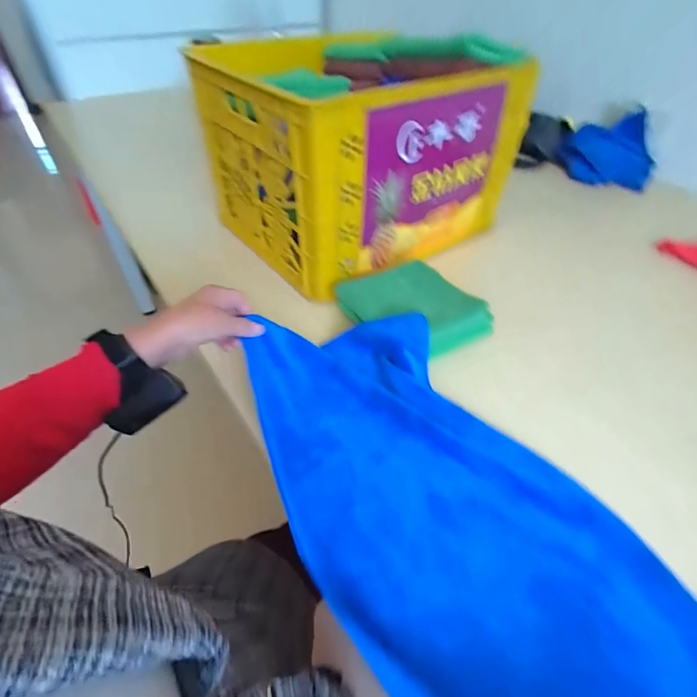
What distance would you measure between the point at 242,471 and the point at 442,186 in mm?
584

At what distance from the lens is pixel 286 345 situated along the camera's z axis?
0.495 meters

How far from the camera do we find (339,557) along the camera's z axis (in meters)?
0.370

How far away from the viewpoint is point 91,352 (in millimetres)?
369

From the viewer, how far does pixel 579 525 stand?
0.387 m

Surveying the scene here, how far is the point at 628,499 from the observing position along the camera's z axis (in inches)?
19.67

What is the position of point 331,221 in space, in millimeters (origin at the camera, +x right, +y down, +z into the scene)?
(-25, -181, 567)

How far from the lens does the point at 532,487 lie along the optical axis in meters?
0.412

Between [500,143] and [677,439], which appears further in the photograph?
[500,143]

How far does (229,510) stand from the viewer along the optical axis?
27.01 inches

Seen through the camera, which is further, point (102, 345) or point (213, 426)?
point (213, 426)

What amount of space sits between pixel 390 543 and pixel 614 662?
20.0cm

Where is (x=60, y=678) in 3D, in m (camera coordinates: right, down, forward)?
(-0.100, 0.114, 0.138)

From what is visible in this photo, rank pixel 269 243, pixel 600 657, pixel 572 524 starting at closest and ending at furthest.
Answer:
pixel 600 657
pixel 572 524
pixel 269 243

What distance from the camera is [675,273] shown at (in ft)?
2.416

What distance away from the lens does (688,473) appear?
47.6 centimetres

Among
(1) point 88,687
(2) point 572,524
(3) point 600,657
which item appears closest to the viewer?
(1) point 88,687

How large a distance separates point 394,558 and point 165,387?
26.5 centimetres

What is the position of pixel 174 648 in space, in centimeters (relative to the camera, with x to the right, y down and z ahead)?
(-7.5, 12.9, 17.1)

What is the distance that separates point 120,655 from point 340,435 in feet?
1.020

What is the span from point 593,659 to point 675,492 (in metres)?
0.253

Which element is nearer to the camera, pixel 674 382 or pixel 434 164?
pixel 674 382

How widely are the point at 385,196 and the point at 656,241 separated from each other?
2.063 feet
